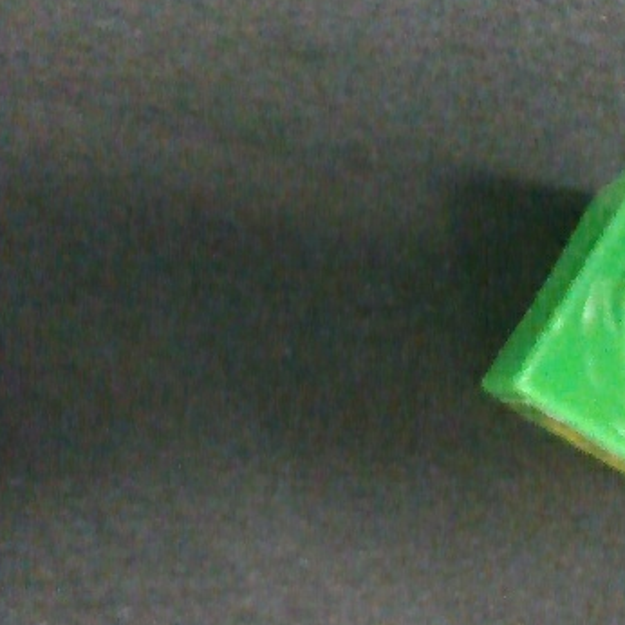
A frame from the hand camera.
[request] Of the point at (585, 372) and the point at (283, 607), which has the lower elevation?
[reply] point at (283, 607)
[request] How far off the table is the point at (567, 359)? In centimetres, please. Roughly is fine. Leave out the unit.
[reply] 4
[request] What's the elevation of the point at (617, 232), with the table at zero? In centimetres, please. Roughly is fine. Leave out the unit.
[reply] 4
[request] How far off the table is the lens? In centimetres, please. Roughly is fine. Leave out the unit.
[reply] 15
